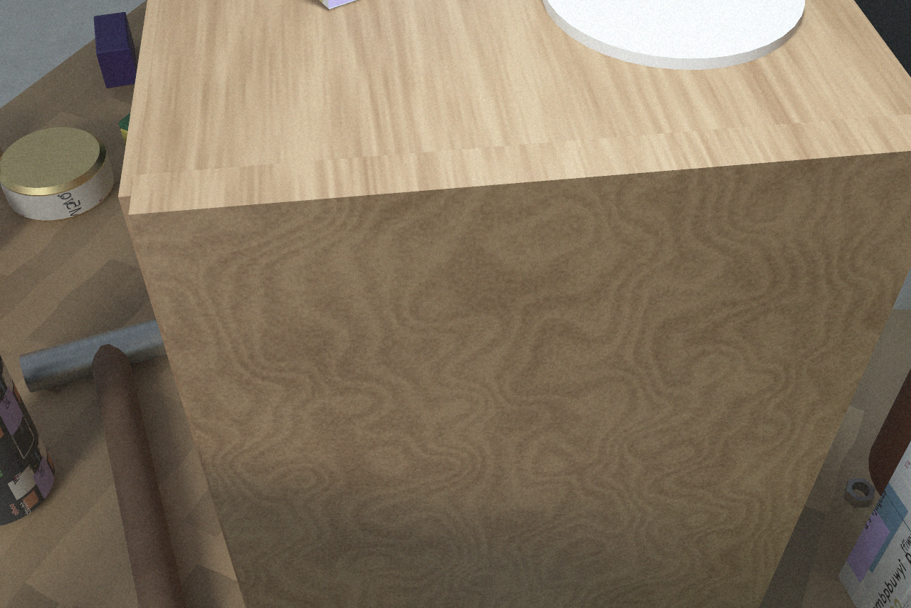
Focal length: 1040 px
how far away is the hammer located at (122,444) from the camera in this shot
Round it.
65 cm
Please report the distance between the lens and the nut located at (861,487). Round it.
65 cm
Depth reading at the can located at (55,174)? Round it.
82 cm
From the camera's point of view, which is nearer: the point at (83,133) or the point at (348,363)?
the point at (348,363)
